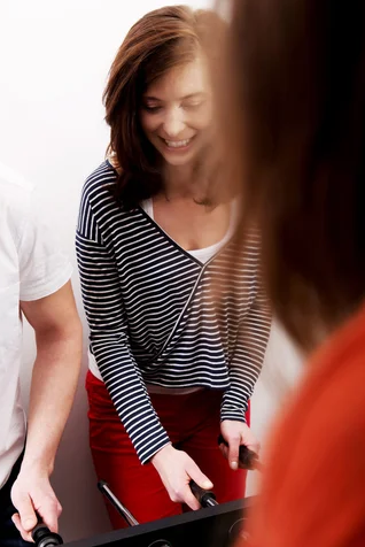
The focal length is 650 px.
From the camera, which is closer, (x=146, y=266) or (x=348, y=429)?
(x=348, y=429)

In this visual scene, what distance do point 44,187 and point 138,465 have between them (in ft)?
2.67

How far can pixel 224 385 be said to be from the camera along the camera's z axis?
1.68 meters

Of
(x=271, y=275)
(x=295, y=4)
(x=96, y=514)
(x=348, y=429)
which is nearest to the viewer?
(x=348, y=429)

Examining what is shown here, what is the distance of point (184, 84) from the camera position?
145 centimetres

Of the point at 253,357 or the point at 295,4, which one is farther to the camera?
the point at 253,357

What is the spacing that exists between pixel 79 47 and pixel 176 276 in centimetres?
71

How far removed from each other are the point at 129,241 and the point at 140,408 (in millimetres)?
403

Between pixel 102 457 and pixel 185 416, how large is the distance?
0.90 ft

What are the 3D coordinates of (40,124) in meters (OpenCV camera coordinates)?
(-0.39, -0.41, 1.82)

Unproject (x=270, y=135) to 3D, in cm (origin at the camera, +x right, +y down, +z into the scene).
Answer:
(5, -8, 40)

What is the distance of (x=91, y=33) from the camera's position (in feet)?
6.01

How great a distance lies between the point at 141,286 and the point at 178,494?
501 mm

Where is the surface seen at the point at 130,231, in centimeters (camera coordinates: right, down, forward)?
(-13, -10, 158)

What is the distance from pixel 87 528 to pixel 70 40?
153cm

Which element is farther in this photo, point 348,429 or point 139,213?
point 139,213

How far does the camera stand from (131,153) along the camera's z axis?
1.50 meters

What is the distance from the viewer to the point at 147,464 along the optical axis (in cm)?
166

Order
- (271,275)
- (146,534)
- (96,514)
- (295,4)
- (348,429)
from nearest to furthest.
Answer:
(348,429), (295,4), (271,275), (146,534), (96,514)

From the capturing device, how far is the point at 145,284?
1.61 meters

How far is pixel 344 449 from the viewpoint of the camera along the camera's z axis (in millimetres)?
301

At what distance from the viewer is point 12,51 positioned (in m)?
1.75

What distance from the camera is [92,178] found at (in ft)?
5.22
